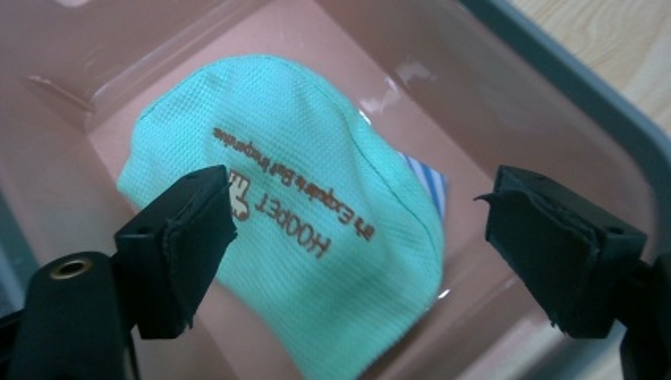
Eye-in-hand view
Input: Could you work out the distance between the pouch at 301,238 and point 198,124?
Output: 0.085 m
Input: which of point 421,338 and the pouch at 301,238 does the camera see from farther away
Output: Point 421,338
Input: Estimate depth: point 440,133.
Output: 0.203 m
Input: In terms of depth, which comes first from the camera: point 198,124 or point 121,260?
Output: Point 121,260
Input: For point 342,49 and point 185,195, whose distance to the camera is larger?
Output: Point 342,49
